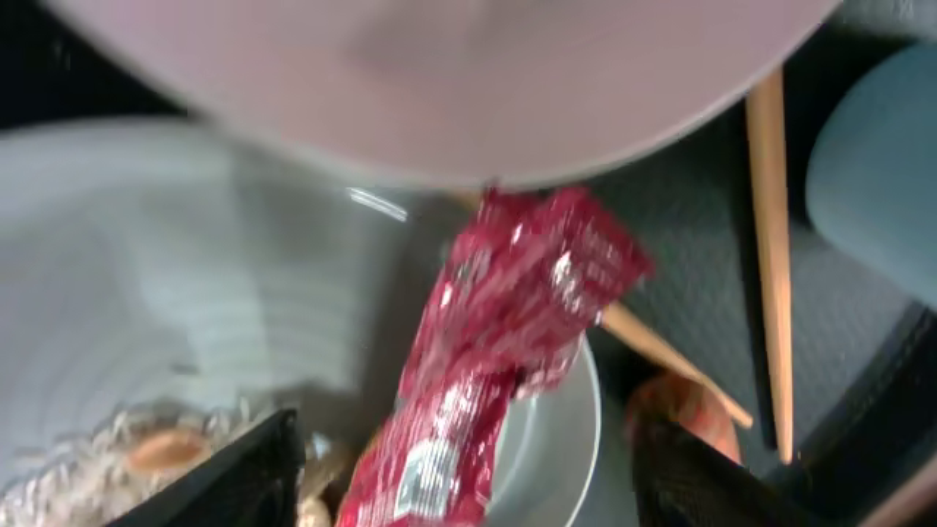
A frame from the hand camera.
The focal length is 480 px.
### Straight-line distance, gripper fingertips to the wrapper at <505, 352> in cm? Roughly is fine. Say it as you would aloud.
two centimetres

